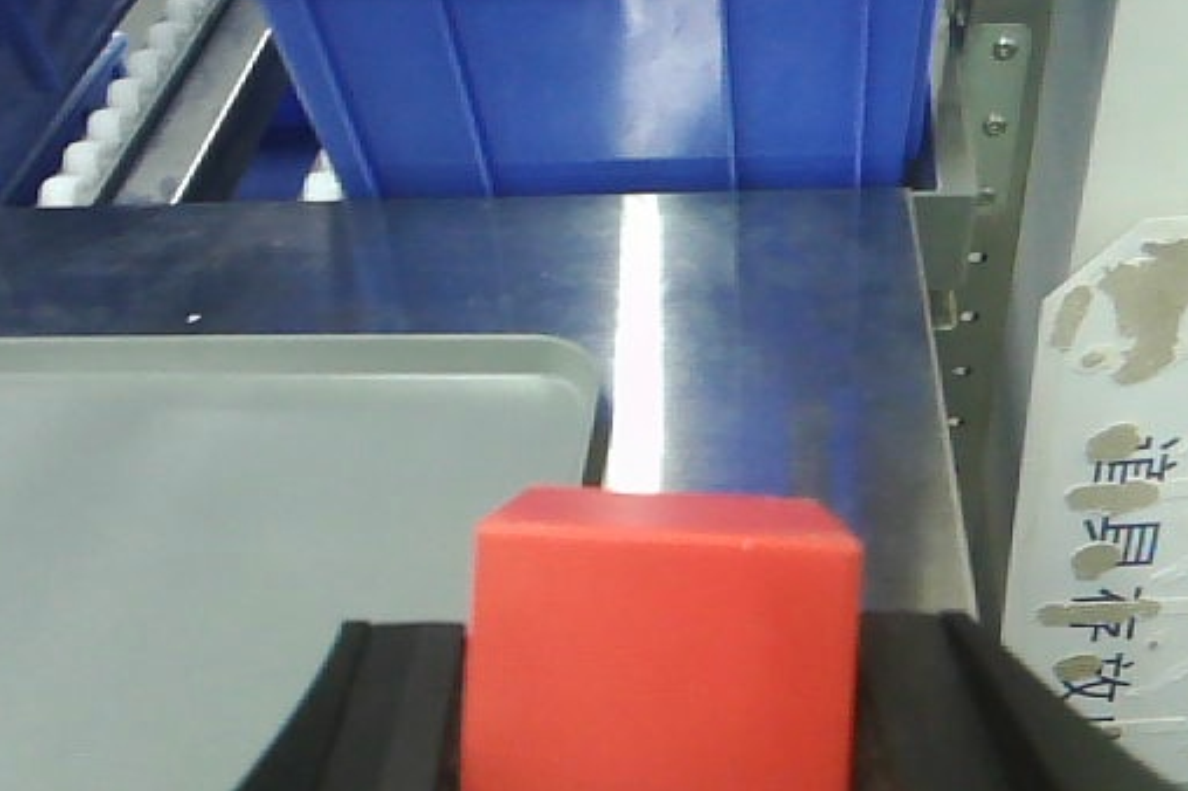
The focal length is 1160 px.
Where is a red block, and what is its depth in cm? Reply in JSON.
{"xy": [660, 654], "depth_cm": 9.7}
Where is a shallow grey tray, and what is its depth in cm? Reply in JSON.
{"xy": [150, 520], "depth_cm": 44.8}
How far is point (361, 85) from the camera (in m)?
0.597
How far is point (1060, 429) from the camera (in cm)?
93.2
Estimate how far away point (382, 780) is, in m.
0.091
